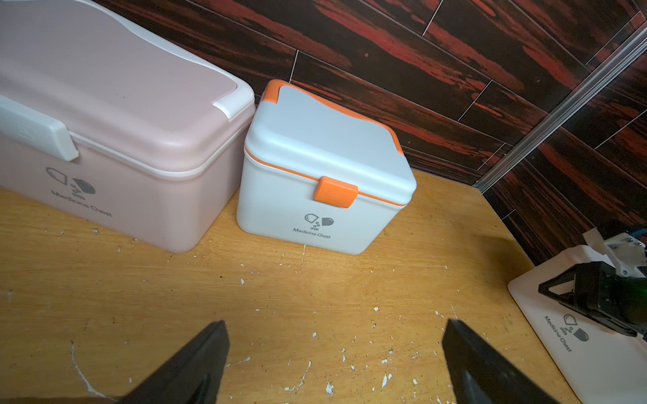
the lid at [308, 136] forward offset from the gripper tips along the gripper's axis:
19 centimetres
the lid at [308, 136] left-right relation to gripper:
left
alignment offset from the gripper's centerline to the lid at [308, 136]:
2 centimetres to the left / 4 centimetres up
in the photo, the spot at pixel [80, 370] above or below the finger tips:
below
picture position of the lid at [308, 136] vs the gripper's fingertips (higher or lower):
higher
